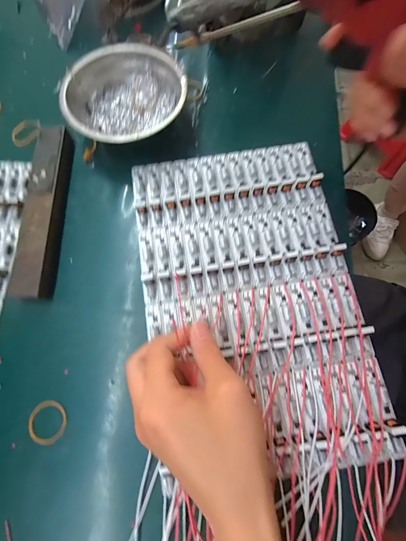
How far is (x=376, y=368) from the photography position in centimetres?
21.3

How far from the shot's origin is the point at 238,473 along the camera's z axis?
127 millimetres

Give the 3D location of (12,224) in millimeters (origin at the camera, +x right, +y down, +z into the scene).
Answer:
(-199, -49, 259)

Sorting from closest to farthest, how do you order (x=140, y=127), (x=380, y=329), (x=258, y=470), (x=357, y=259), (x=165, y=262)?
(x=258, y=470), (x=165, y=262), (x=140, y=127), (x=380, y=329), (x=357, y=259)

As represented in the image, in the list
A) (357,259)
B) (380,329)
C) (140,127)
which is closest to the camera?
(140,127)

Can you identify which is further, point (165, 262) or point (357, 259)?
point (357, 259)

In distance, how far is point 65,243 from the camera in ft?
0.829

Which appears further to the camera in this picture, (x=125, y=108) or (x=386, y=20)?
(x=125, y=108)

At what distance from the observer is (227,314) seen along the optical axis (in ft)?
0.753

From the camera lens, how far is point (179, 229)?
0.253m

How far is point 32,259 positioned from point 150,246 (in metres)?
0.108

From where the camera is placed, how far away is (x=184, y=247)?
0.808ft

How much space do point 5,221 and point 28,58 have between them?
0.246 m

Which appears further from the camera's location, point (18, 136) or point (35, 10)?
point (35, 10)

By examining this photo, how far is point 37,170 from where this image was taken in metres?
0.257

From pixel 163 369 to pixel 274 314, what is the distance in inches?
4.49

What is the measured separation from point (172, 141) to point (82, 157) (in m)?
0.104

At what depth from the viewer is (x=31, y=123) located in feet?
0.967

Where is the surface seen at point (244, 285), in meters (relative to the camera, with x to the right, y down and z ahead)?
(0.039, 0.015, 0.235)

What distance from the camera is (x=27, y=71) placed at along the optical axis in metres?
0.328

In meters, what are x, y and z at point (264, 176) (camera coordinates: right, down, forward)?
(0.065, -0.100, 0.265)

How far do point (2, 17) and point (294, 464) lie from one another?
643mm

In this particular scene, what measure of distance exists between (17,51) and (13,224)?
266 mm
